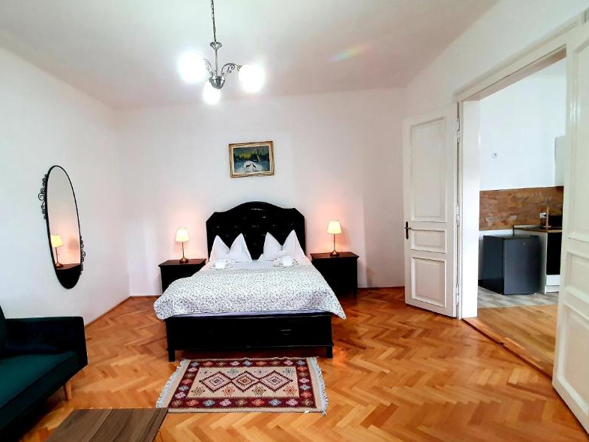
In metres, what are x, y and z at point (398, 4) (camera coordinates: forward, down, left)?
(2.86, -1.73, -0.81)

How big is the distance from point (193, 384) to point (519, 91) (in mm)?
5992

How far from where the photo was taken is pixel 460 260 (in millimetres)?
3755

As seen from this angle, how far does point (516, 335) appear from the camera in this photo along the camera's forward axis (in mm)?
3413

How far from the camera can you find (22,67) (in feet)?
10.1

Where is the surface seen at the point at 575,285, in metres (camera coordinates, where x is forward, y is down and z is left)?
(2.20, 0.42, -1.72)

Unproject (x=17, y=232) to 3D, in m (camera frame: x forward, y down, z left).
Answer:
(2.79, 0.11, 2.63)

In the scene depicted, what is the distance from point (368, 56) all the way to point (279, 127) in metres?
1.63

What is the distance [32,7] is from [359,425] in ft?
12.4

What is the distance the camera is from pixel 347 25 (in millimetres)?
3076

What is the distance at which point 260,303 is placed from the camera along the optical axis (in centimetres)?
292

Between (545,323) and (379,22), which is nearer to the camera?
(379,22)

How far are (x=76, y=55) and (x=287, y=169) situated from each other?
2936 mm

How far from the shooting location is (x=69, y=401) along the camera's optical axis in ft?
7.29

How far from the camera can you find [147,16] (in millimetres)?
2584

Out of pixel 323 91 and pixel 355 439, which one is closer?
pixel 355 439

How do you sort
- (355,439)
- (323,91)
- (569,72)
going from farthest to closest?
1. (323,91)
2. (569,72)
3. (355,439)

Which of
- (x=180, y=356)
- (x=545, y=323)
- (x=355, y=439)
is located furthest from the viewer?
(x=545, y=323)

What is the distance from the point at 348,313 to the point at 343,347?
3.27ft

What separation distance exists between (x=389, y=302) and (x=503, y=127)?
3258 mm

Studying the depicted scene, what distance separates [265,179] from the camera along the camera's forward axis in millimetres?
5044

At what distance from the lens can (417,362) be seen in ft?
9.49

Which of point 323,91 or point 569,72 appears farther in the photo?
point 323,91
